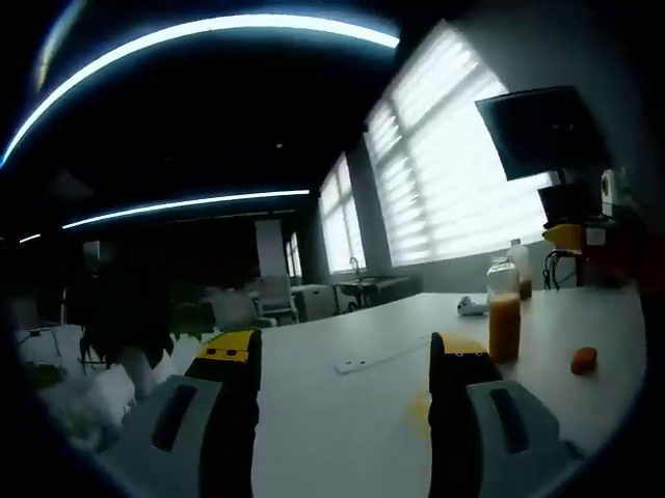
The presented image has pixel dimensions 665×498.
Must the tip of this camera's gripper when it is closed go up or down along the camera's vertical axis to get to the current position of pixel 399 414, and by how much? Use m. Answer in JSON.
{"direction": "down", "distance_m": 0.212}

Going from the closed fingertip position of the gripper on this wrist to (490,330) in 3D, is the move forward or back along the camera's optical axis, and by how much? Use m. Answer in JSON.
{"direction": "forward", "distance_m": 0.182}

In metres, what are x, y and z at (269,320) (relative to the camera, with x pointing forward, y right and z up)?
(1.884, -0.655, -0.773)

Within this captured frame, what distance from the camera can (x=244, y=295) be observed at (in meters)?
2.175

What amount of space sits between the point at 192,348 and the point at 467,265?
165.7 centimetres

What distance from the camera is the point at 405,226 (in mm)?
2024

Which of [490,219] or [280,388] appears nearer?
[280,388]

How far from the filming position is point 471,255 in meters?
1.329

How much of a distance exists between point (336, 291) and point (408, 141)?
6.399 ft

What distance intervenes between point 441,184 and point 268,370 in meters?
1.650

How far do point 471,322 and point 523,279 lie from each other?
0.257 metres

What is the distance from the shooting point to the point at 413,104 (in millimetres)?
1680

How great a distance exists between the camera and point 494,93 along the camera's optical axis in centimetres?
92.0

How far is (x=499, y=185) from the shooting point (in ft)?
3.532

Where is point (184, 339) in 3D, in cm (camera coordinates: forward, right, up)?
(71.0, -68.4, -45.1)

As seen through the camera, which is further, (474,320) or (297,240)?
(297,240)

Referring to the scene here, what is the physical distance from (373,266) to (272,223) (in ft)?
11.474

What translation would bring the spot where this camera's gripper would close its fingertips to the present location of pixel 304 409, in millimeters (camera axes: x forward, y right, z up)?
(161, -56, -242)

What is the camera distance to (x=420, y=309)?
33.87 inches

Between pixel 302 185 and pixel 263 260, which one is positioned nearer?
pixel 302 185

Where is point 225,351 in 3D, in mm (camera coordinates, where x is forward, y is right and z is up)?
(78, -50, -50)

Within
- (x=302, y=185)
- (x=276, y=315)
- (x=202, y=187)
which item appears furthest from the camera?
(x=302, y=185)

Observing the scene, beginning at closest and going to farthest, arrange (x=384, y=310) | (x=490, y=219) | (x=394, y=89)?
(x=384, y=310)
(x=490, y=219)
(x=394, y=89)

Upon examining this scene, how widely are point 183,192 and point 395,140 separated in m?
3.569

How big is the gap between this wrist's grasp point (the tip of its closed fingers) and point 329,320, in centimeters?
93.1

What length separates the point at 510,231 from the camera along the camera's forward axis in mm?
1029

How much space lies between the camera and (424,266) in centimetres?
179.4
